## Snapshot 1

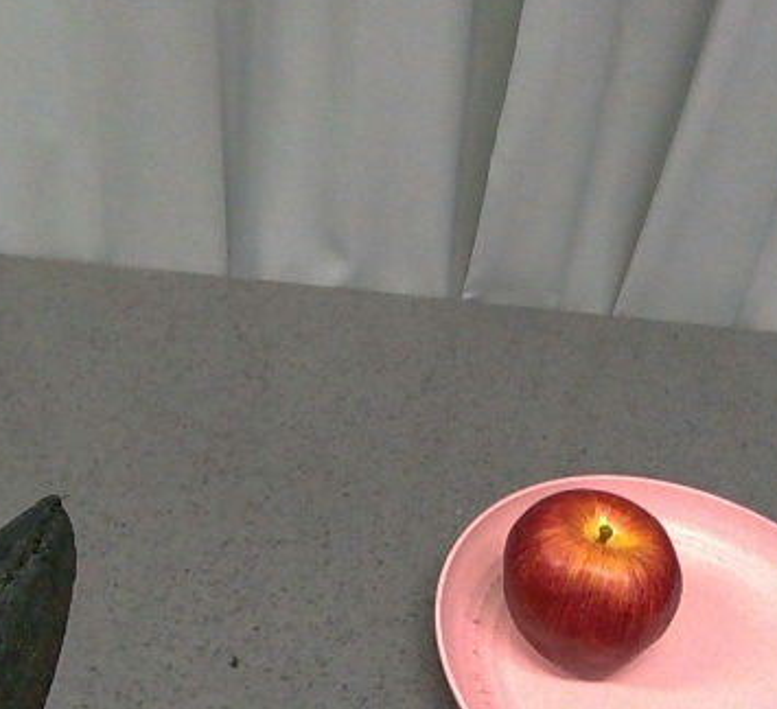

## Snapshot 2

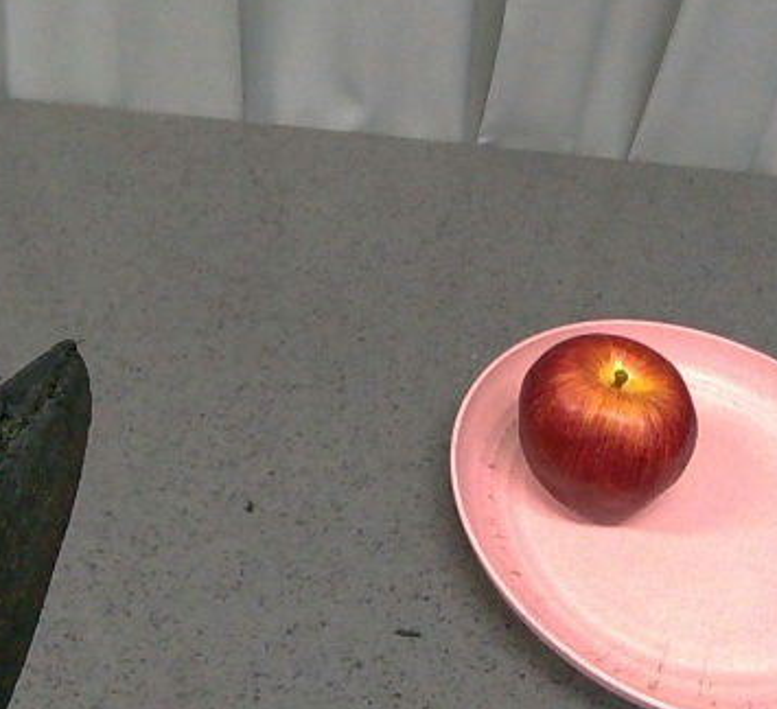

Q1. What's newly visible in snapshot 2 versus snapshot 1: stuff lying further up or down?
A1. down

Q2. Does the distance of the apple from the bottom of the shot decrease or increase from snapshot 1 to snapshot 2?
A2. increase

